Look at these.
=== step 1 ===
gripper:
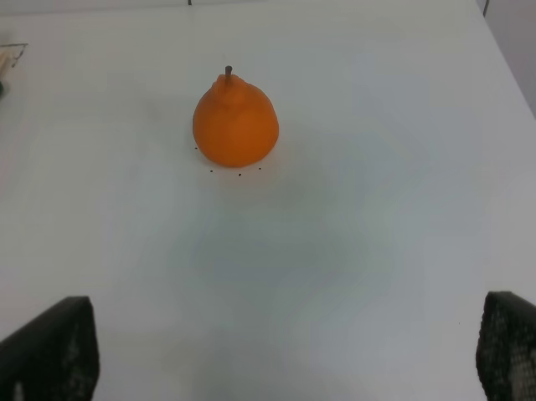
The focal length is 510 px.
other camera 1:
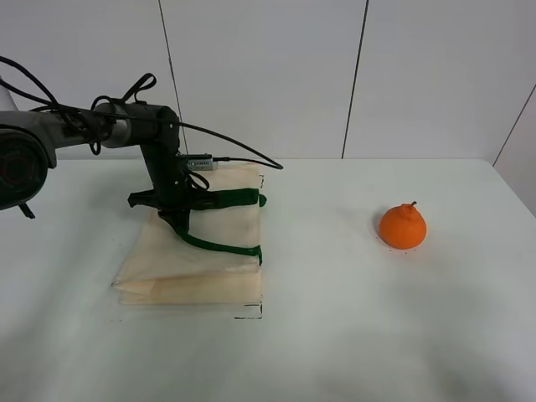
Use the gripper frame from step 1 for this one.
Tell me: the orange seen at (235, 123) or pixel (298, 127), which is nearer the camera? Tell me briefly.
Pretty sure it's the orange seen at (235, 123).
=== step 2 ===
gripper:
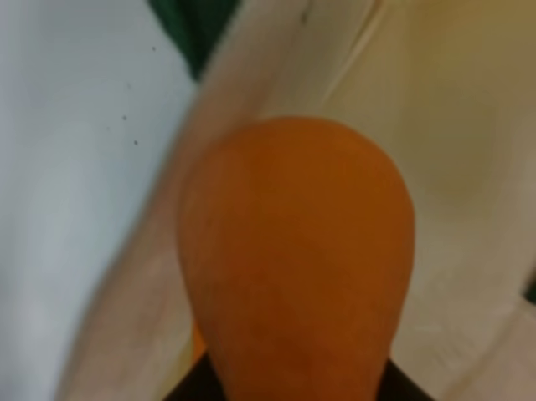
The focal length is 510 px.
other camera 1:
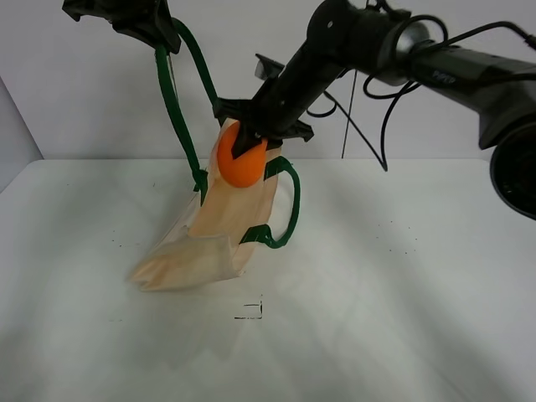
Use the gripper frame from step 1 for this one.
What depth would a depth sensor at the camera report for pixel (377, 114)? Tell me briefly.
About 55 centimetres from the camera.
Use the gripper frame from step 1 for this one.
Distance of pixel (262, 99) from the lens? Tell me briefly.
It's roughly 48 centimetres from the lens.
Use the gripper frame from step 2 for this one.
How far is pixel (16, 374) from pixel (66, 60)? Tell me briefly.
Straight line: 21 centimetres.
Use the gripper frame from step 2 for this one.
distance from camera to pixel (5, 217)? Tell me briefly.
The camera is 34 centimetres from pixel (5, 217).
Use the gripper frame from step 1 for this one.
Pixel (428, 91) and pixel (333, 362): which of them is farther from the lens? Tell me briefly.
Pixel (428, 91), by depth.
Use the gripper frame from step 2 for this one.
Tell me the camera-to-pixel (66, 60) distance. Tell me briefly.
About 30 centimetres from the camera.
